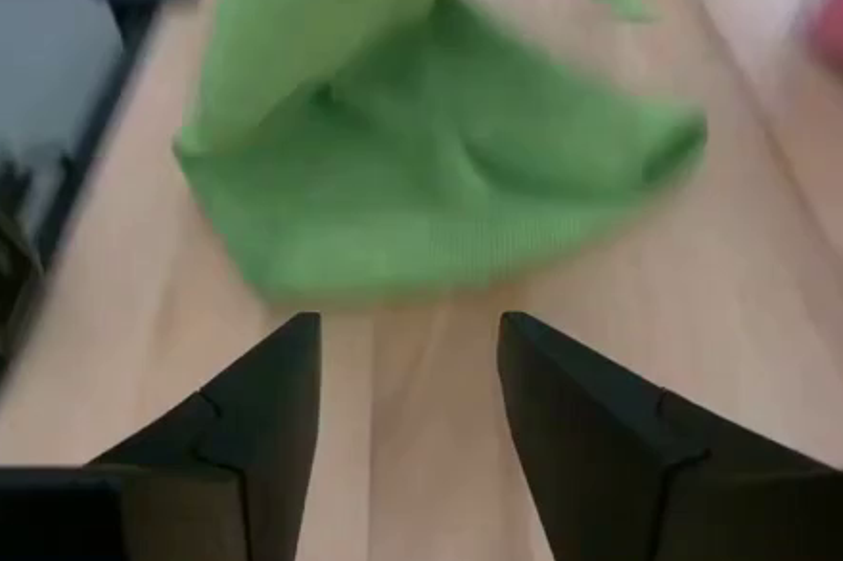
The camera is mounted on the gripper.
### Give the along-axis distance from the fingertip plane to the green towel near [410, 159]. Roughly is fine.
189 mm

### Are the gripper and the green towel near [410, 159] aligned to within 8 mm? Write 1 for yes and 0 for no.
0

